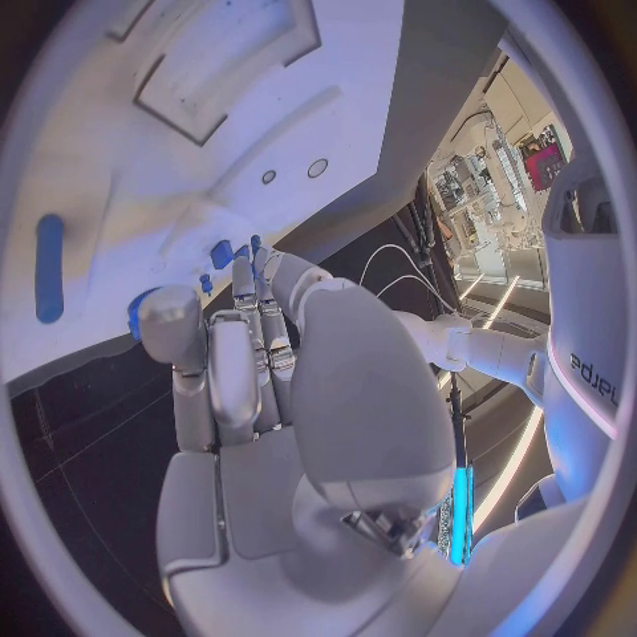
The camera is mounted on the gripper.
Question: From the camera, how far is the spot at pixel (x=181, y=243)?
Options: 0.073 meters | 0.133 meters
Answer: 0.133 meters

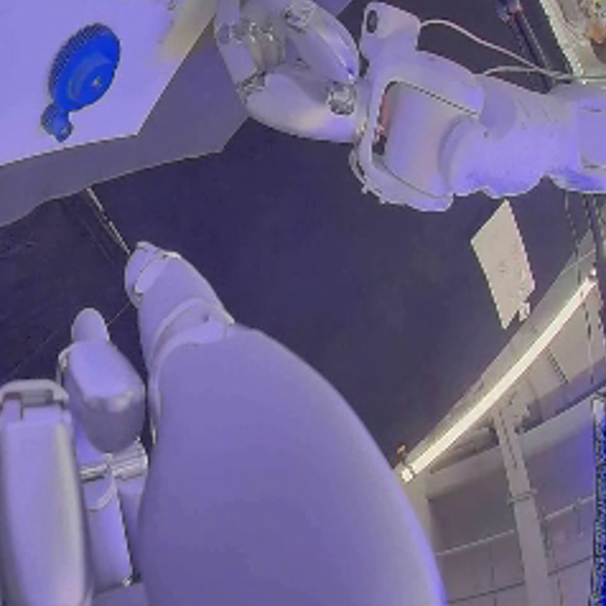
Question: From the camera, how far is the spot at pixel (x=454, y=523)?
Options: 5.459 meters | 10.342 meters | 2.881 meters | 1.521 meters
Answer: 2.881 meters

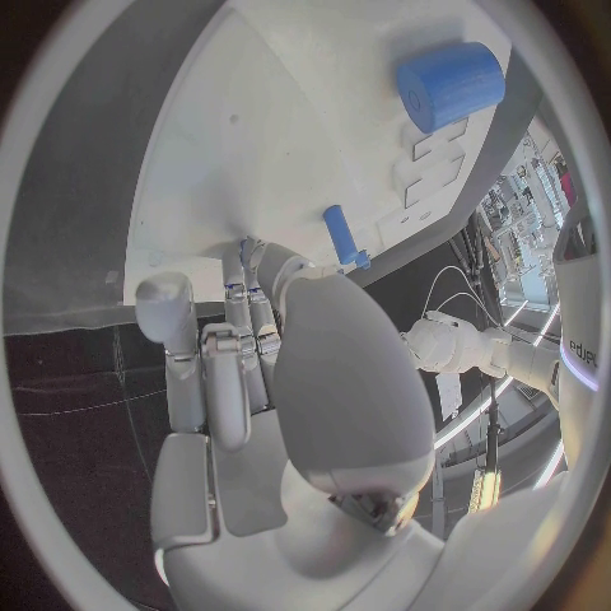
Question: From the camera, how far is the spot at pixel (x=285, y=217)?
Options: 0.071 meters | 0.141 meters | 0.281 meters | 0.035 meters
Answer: 0.141 meters

